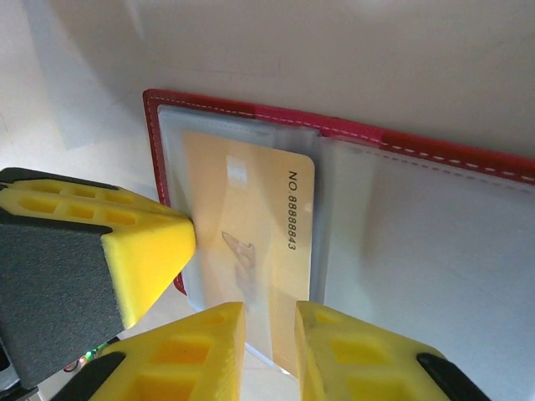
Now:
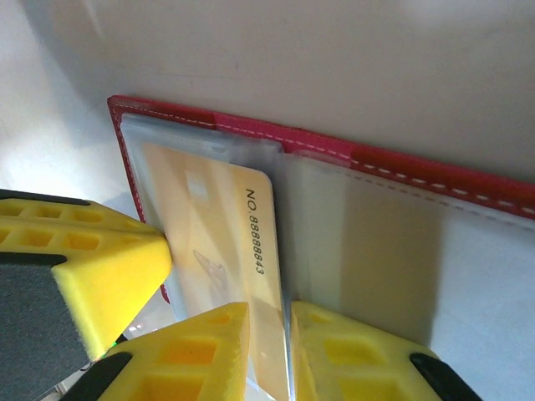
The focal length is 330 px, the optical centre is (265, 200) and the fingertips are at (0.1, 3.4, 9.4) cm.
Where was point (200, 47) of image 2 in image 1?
[243, 47]
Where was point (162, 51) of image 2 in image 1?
[204, 50]
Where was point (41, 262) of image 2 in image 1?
[91, 231]
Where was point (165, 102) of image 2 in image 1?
[204, 95]
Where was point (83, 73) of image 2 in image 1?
[113, 69]
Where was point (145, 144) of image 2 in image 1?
[185, 131]
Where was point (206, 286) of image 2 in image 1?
[231, 265]
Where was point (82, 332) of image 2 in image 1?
[120, 301]
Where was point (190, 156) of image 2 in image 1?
[232, 141]
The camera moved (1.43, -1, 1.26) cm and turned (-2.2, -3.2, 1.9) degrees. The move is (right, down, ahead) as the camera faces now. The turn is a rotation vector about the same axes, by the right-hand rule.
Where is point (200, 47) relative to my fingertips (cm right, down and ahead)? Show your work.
Same point in image 1: (243, 47)
Lens distortion: small
Corrected for the turn = (243, 47) rotated by (2.2, 3.2, -1.9) degrees = (256, 32)
Shift in x = 256 - 200 = 56 px
Pixels from centre = 256 - 265 = -9 px
Depth = (focal length × move right - pixels from centre × move ahead) / shift = (330 × 1.43 - (-9) × 1.26) / 56 = (471.9 - (-11.34)) / 56 = 483.24 / 56 = 8.6 cm
Right of the camera = (x - centre x) × depth / focal length = (200 - 265) × 8.6 / 330 = -1.7 cm
Down from the camera = (y - centre y) × depth / focal length = (47 - 200) × 8.6 / 330 = -4.0 cm
From the fingertips = (right, down, depth) - fingertips = (-1.7, -4.0, 8.6) - (0.1, 3.4, 9.4) = (-1.8, -7.4, -0.8) cm
Between the fingers? no
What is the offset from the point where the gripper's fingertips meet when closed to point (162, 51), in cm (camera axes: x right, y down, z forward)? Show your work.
Same point in image 1: (204, 50)
Lens distortion: small
Corrected for the turn = (204, 50) rotated by (2.2, 3.2, -1.9) degrees = (217, 38)
Shift in x = 217 - 162 = 55 px
Pixels from centre = 217 - 265 = -48 px
Depth = (focal length × move right - pixels from centre × move ahead) / shift = (330 × 1.43 - (-48) × 1.26) / 55 = (471.9 - (-60.48)) / 55 = 532.38 / 55 = 9.7 cm
Right of the camera = (x - centre x) × depth / focal length = (162 - 265) × 9.7 / 330 = -3.0 cm
Down from the camera = (y - centre y) × depth / focal length = (51 - 200) × 9.7 / 330 = -4.4 cm
From the fingertips = (right, down, depth) - fingertips = (-3.0, -4.4, 9.7) - (0.1, 3.4, 9.4) = (-3.1, -7.8, 0.3) cm
Between the fingers? no
